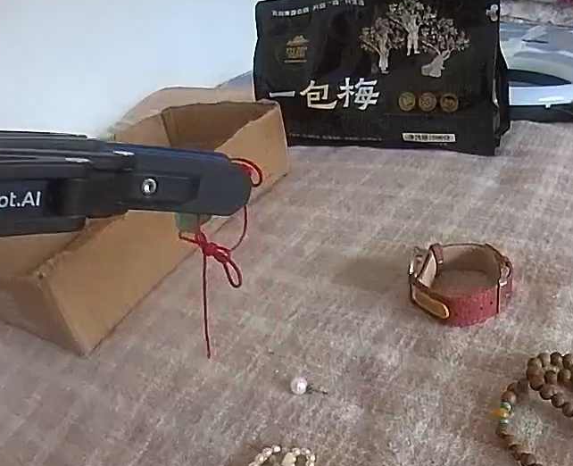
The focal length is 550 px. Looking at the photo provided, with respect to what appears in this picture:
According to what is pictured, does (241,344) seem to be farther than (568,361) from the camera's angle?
Yes

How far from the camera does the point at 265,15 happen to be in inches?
20.75

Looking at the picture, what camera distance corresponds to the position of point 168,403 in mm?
282

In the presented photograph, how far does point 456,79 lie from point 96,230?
0.305 meters

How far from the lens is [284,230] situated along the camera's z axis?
406 millimetres

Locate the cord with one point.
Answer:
[214, 252]

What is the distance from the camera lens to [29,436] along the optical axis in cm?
29.6

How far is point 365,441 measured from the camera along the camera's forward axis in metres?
0.228

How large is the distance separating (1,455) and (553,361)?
1.053 ft

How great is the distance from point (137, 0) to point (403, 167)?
23.35 inches

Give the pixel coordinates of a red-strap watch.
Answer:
(461, 282)

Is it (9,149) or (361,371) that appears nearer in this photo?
(9,149)

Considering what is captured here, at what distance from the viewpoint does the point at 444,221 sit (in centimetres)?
36.8

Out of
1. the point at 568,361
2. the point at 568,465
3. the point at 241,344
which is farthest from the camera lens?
the point at 241,344

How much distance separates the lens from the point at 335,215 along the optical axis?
0.408 m

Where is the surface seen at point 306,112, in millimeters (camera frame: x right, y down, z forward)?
(14, -117, 530)

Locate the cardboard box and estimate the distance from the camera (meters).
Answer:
(104, 295), 0.345 meters

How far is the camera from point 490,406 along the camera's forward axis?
0.225 m

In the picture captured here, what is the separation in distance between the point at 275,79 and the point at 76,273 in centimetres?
29.6

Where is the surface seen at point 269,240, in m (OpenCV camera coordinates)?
(-0.012, 0.005, 0.397)
